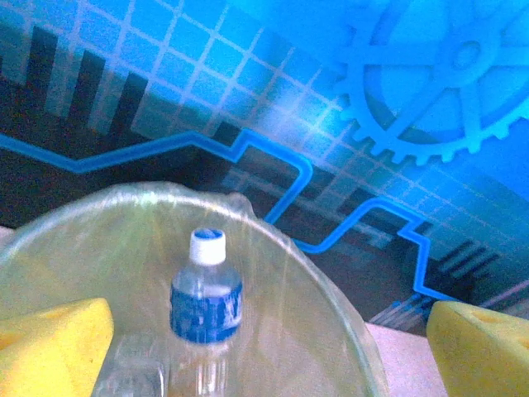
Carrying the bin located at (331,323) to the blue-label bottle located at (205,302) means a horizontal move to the left in the frame.
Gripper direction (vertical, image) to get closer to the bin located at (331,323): down.
